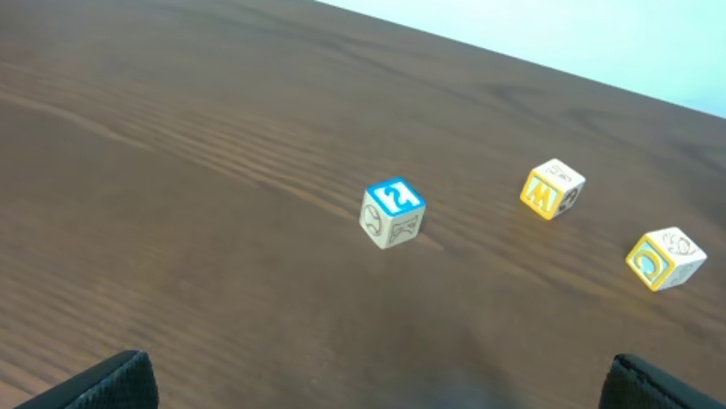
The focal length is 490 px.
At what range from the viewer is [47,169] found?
0.327 metres

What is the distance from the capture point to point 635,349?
0.937 ft

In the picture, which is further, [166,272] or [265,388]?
[166,272]

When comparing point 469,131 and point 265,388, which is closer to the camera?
point 265,388

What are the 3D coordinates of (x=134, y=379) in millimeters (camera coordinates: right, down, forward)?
(-42, 32, 90)

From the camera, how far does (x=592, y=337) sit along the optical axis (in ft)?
0.946

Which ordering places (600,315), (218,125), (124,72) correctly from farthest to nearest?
1. (124,72)
2. (218,125)
3. (600,315)

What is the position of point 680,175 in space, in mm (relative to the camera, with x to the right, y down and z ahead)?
(291, -27, 437)

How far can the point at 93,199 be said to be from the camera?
0.314 m

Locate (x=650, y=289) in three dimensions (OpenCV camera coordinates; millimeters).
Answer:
(195, 58, 325)

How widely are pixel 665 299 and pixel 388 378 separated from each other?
0.203m

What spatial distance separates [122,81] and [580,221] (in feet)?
1.283

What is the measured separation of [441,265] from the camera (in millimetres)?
314

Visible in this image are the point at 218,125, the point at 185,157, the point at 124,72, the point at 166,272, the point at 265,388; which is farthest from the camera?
the point at 124,72

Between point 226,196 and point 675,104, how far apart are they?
513 millimetres

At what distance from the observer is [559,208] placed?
35.8 centimetres

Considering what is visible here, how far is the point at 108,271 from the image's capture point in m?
0.275

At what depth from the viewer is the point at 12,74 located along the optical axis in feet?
1.317

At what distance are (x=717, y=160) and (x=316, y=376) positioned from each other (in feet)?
1.489

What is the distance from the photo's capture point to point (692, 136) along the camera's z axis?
0.498 m

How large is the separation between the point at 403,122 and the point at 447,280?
0.176m

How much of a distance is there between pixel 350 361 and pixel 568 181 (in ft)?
0.681

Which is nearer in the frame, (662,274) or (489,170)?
(662,274)
